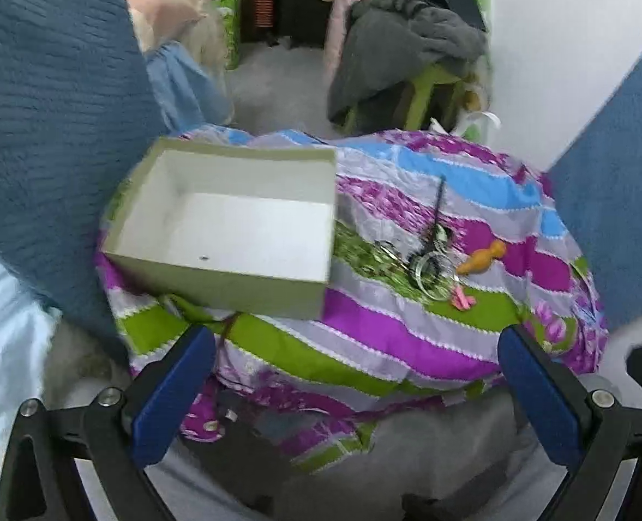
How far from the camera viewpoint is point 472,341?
395 millimetres

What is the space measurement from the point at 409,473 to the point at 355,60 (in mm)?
1081

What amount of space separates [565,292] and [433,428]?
46.5 cm

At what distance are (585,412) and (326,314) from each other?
0.345m

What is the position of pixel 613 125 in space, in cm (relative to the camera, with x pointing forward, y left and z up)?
(36.9, -48.9, 21.8)

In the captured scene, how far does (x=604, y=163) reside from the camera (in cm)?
40.0

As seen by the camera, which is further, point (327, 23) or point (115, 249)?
point (327, 23)

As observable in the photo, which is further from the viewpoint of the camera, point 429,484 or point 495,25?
point 495,25

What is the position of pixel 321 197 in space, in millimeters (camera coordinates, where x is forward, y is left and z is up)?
(465, 0, 88)

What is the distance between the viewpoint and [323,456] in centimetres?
66.0

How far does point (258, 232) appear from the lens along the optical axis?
0.452 metres

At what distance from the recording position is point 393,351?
1.251 ft

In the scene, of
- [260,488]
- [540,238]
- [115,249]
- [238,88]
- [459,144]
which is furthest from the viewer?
[238,88]

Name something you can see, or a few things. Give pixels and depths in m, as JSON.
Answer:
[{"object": "white wall", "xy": [578, 7], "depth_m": 0.401}, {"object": "black stick", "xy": [439, 198], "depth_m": 0.471}]

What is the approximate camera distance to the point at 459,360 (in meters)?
0.384

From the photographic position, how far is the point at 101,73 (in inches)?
11.69

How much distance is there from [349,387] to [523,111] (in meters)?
0.794

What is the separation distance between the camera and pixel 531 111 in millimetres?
665
